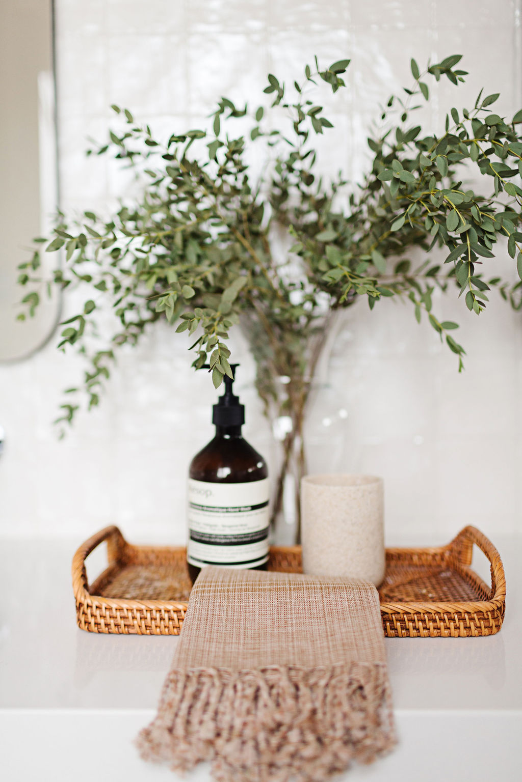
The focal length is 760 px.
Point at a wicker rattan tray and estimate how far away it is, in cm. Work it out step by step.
Pixel: (401, 592)
Edges: (73, 586), (504, 589)
Apparent size = √((504 - 73)² + (589 - 586)²) = 431 px
True size ≈ 40.2 cm
Depth = focal length × true size / apparent size = 760 × 40.2 / 431 = 70.9 cm
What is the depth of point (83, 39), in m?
0.888
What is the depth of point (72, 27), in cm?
88.8
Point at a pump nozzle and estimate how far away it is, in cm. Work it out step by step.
Pixel: (228, 403)
Edges: (229, 425), (230, 364)
Apparent size = √((230 - 229)² + (425 - 364)²) = 61 px
True size ≈ 5.7 cm
Depth = focal length × true size / apparent size = 760 × 5.7 / 61 = 71.0 cm
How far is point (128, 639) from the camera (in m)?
0.642
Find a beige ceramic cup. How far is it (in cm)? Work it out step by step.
Pixel: (343, 526)
Edges: (334, 475), (352, 577)
Apparent size = √((352 - 334)² + (577 - 475)²) = 104 px
True size ≈ 9.4 cm
Depth = focal length × true size / apparent size = 760 × 9.4 / 104 = 68.7 cm
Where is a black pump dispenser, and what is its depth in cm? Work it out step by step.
Pixel: (228, 495)
Edges: (226, 567), (232, 364)
Apparent size = √((232 - 226)² + (567 - 364)²) = 203 px
True size ≈ 18.4 cm
Depth = focal length × true size / apparent size = 760 × 18.4 / 203 = 68.9 cm
